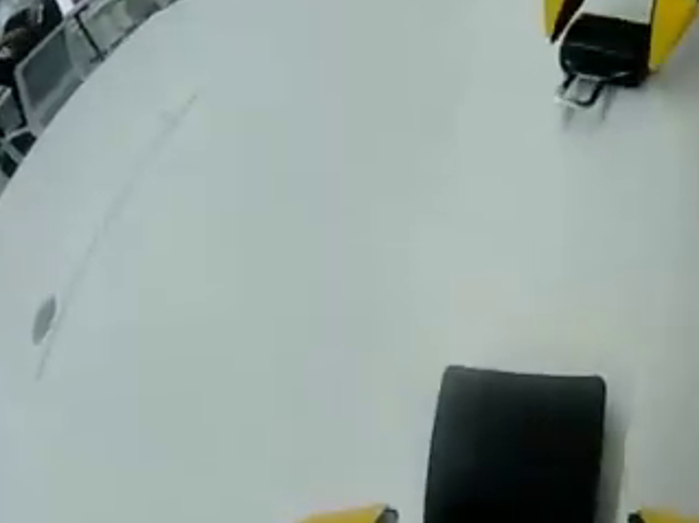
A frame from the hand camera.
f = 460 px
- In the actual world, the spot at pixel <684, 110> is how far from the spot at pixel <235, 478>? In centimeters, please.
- Estimated: 27.4 cm.
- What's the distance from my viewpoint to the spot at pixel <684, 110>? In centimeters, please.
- Somewhere near 18.3 cm.
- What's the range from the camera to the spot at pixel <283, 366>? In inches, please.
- Somewhere near 7.5 in.
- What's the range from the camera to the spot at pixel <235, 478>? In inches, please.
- Around 6.8 in.
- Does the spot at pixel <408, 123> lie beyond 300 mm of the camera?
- No.
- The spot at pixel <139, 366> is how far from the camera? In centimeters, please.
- Roughly 22.9 cm.
